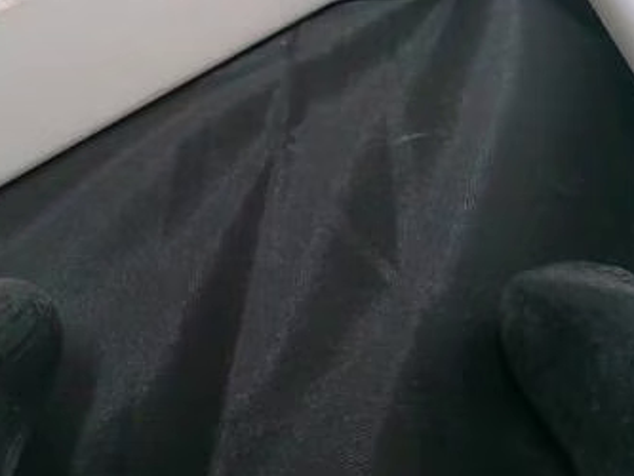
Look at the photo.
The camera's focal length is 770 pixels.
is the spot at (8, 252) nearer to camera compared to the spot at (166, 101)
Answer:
Yes.
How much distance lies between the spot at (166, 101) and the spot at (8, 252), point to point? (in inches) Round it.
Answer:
2 in.
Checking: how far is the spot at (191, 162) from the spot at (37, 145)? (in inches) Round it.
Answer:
1 in.
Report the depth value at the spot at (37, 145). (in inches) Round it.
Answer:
5 in.
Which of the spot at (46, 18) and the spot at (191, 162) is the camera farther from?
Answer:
The spot at (191, 162).
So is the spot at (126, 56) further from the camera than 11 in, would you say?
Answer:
No.
